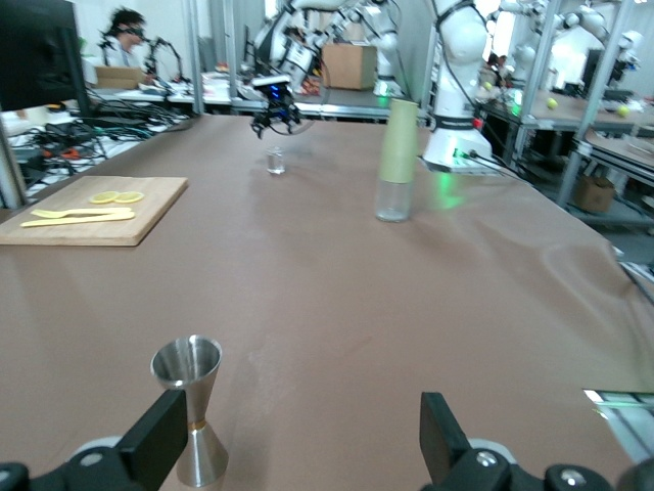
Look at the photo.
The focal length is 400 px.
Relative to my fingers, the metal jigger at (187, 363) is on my left.
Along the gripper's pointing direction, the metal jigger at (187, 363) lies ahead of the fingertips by 13.0 cm.
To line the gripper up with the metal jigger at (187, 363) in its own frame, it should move 9.7 cm left and 3.5 cm down.
